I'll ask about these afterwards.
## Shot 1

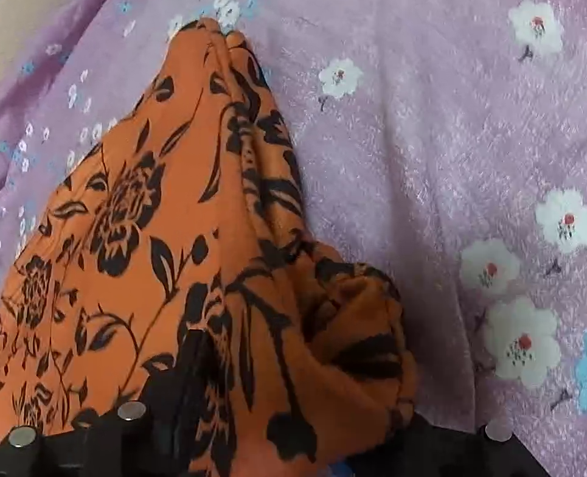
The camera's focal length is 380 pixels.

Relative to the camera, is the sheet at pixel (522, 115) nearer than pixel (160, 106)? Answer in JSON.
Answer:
{"estimate": true}
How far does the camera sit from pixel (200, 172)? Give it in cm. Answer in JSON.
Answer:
{"estimate_cm": 16.0}
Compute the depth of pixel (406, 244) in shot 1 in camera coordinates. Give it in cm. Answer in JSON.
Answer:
{"estimate_cm": 12.3}
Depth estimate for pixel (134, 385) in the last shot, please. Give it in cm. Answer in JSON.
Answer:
{"estimate_cm": 15.0}
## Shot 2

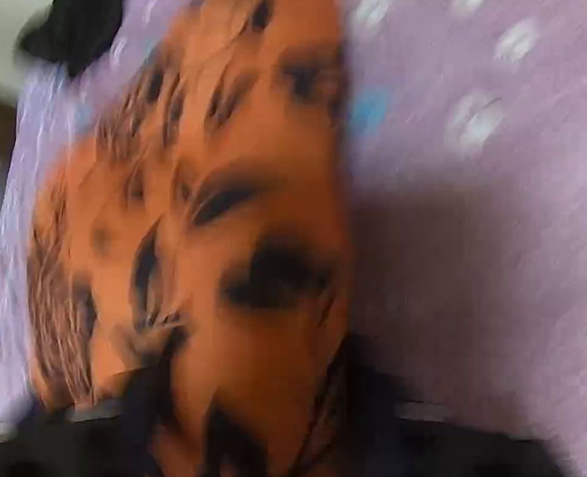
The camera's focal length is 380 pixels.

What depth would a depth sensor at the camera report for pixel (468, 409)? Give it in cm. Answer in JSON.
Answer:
{"estimate_cm": 9.5}
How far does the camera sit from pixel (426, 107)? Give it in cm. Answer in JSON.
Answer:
{"estimate_cm": 12.8}
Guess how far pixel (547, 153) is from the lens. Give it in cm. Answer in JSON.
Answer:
{"estimate_cm": 10.0}
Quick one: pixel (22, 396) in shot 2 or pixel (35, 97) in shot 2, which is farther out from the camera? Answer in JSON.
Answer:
{"estimate": "pixel (35, 97) in shot 2"}
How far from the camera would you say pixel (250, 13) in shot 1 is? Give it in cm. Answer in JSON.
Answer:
{"estimate_cm": 22.0}
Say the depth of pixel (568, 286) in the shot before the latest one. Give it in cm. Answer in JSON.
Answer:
{"estimate_cm": 8.8}
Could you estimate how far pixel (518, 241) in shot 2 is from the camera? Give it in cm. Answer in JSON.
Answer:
{"estimate_cm": 9.9}
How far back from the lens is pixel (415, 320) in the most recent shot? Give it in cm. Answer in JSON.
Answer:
{"estimate_cm": 11.2}
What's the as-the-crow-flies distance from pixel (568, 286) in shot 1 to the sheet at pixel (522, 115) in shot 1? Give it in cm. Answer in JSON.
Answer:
{"estimate_cm": 5.9}
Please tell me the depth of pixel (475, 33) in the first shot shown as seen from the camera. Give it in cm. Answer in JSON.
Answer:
{"estimate_cm": 12.2}
